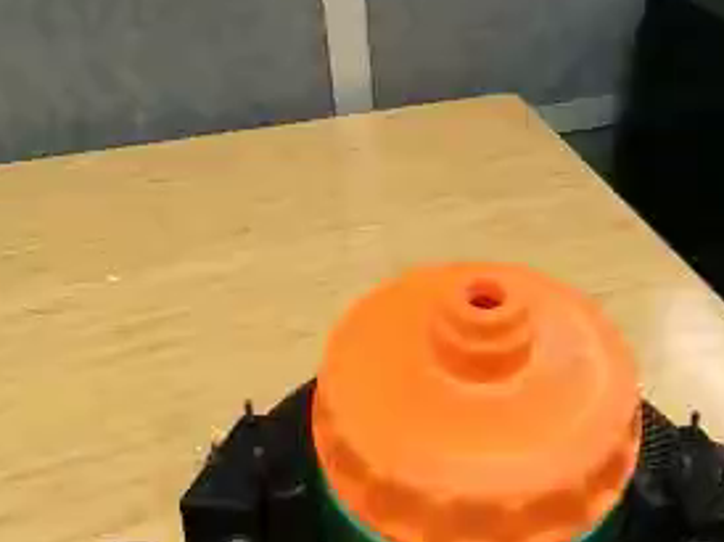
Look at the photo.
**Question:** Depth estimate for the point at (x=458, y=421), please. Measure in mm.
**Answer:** I'd say 111 millimeters.

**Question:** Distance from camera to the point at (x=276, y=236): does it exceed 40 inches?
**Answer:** No.

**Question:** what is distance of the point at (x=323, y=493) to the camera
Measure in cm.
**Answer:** It's roughly 14.0 centimeters from the lens.

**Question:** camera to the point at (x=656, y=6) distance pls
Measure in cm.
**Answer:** Somewhere near 68.4 centimeters.

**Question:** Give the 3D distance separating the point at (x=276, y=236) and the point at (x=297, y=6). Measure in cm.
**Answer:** Just about 24.6 centimeters.

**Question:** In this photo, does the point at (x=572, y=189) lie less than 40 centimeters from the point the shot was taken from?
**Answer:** No.

